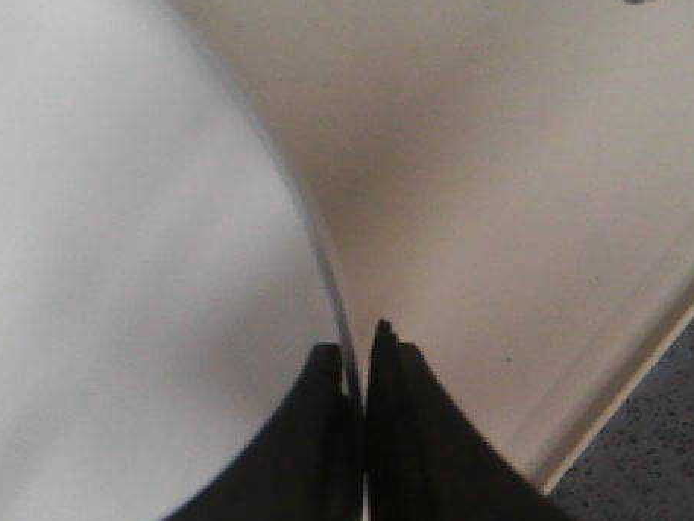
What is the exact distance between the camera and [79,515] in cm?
16.8

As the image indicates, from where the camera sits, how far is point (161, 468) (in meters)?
0.162

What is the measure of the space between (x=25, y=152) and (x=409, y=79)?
0.459 ft

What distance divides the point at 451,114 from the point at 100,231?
138 mm

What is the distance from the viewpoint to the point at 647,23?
25.1 cm

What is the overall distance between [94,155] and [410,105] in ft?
0.430

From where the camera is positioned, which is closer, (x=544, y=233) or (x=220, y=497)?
(x=220, y=497)

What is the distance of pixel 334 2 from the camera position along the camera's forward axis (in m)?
0.264

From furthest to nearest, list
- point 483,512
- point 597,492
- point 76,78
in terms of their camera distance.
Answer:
point 597,492 > point 76,78 > point 483,512

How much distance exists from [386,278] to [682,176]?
10.5 cm

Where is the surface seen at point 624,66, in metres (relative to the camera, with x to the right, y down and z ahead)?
(0.095, -0.066, 0.250)

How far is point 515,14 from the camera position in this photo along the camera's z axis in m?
0.255

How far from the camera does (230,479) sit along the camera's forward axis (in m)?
0.080

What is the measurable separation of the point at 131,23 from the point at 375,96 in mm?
126

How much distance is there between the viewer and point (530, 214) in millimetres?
249

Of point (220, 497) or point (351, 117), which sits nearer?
point (220, 497)

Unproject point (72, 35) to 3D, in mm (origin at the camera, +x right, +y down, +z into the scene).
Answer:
(-55, -45, 150)

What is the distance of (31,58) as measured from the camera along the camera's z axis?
15.3 centimetres

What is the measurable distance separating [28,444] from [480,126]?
167 millimetres

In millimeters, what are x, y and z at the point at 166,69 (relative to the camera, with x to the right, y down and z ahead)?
(-36, -38, 148)

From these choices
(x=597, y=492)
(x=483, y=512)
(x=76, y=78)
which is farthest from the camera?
(x=597, y=492)

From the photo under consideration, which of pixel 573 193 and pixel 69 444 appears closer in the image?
pixel 69 444

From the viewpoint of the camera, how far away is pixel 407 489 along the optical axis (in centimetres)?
8.2
